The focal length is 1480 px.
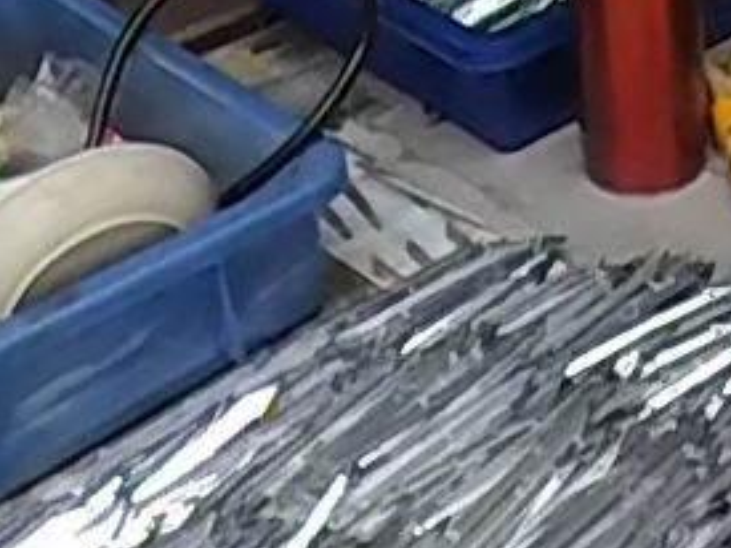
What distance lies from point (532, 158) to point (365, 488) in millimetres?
259

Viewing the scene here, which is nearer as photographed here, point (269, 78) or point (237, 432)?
point (237, 432)

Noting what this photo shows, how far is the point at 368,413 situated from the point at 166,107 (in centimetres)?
21.6

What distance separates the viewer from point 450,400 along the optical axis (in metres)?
0.525

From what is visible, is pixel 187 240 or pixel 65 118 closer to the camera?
pixel 187 240

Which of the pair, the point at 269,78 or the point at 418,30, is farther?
the point at 269,78

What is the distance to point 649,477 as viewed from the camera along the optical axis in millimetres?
468

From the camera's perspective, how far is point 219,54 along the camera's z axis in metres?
0.841

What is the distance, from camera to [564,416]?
493 millimetres

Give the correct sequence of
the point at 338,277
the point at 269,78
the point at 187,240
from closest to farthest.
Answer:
1. the point at 187,240
2. the point at 338,277
3. the point at 269,78

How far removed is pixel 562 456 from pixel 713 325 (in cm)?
10.3

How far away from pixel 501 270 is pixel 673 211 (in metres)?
0.095

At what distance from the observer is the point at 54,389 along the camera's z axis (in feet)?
1.974

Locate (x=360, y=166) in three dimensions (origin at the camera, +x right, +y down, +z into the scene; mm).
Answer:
(-2, -52, 724)

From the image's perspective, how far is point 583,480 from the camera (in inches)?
18.55

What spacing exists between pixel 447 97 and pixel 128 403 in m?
0.212

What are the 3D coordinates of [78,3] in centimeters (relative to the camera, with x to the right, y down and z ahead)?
(-13.3, -12.7, 72.2)

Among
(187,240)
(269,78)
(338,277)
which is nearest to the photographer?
(187,240)

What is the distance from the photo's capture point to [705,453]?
478mm

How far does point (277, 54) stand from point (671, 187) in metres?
0.258

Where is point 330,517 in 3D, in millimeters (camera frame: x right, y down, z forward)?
(-10, 79, 487)

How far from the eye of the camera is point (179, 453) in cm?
57.4

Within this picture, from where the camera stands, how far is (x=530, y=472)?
477mm
